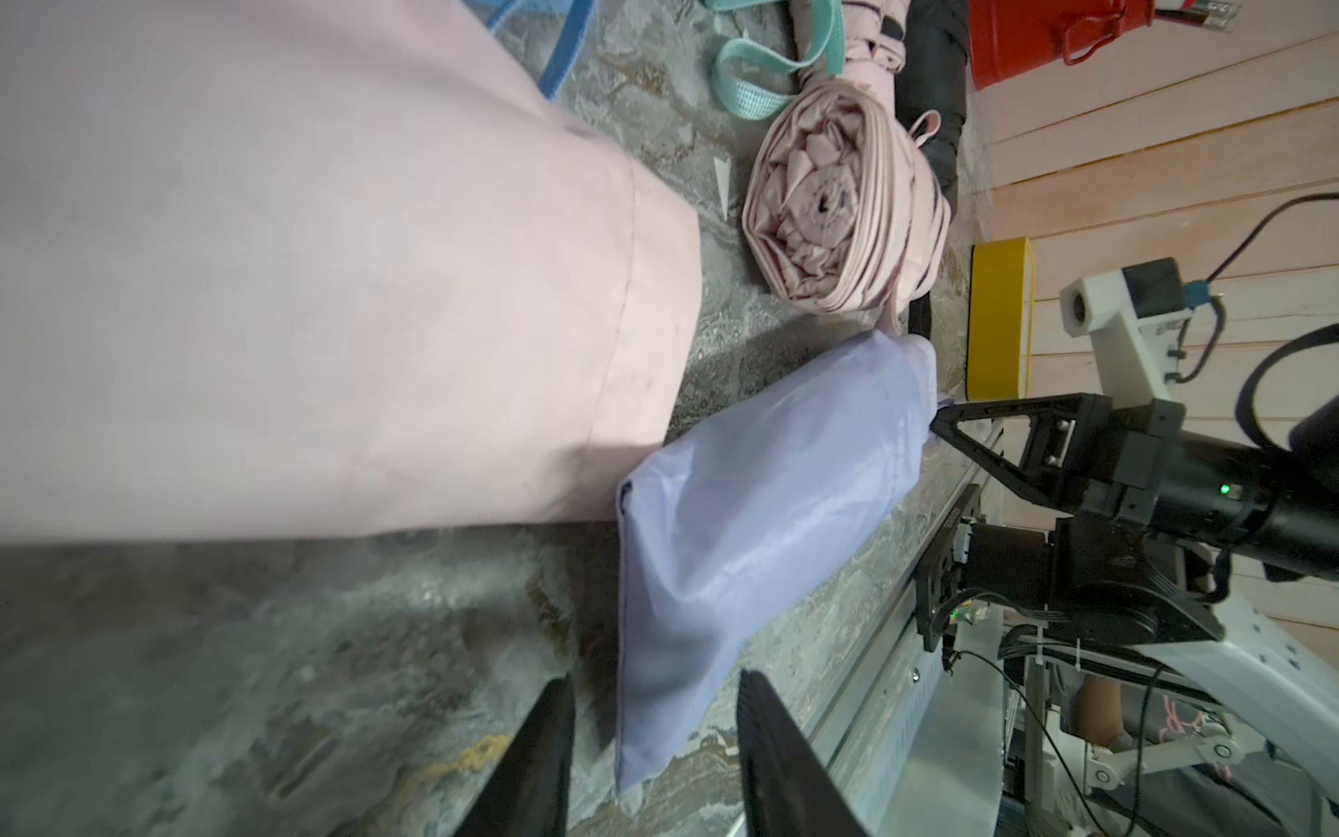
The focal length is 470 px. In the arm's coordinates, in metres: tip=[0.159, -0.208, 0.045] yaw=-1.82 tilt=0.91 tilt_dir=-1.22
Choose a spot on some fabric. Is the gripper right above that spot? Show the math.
Fabric: pixel (351, 286)
Going straight down, the gripper lands at: (563, 643)
Offset right in the picture ~ -0.054 m
Offset up in the picture ~ 0.067 m
Picture right, in the arm's axes = (cos(yaw), sin(yaw)) = (cos(-1.82), sin(-1.82)) = (-0.247, -0.969)
Picture up, in the arm's axes = (-sin(yaw), cos(yaw)) = (0.969, -0.247)
Move = offset right * picture right + offset up * picture up = -0.054 * (-0.247, -0.969) + 0.067 * (0.969, -0.247) = (0.078, 0.036) m
Goal = tip + move = (0.159, -0.208) + (0.078, 0.036) = (0.237, -0.172) m
Length of the move = sqrt(0.078**2 + 0.036**2) = 0.086 m
Lined up (within 0.02 m)? 0.086 >= 0.02, so no
